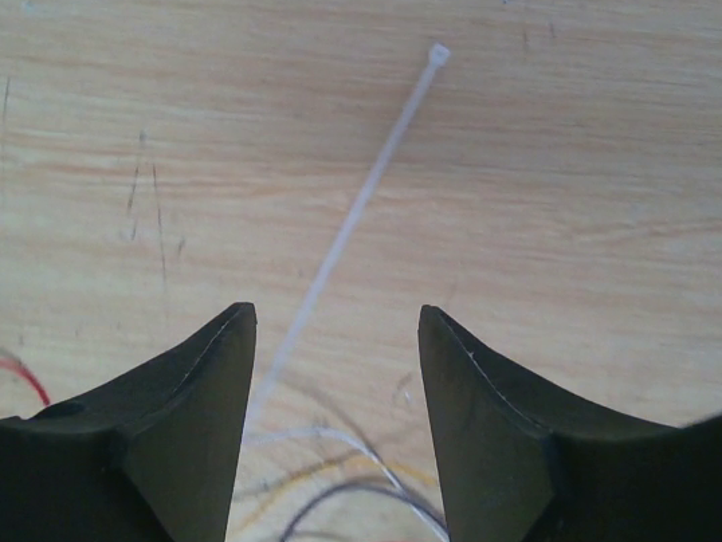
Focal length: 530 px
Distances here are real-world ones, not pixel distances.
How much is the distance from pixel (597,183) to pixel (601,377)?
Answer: Approximately 9.1 cm
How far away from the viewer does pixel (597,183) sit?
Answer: Approximately 24.2 cm
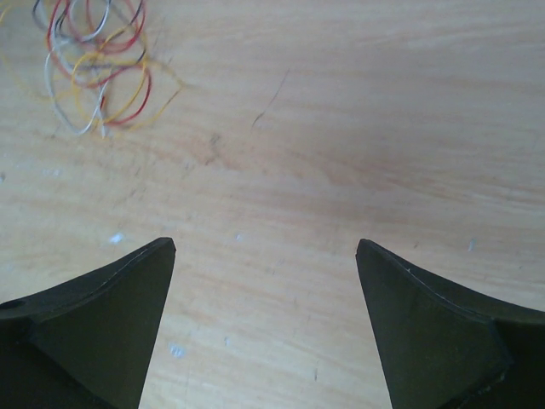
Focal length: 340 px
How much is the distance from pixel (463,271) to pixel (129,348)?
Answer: Approximately 21.8 cm
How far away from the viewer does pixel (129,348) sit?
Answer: Approximately 10.2 cm
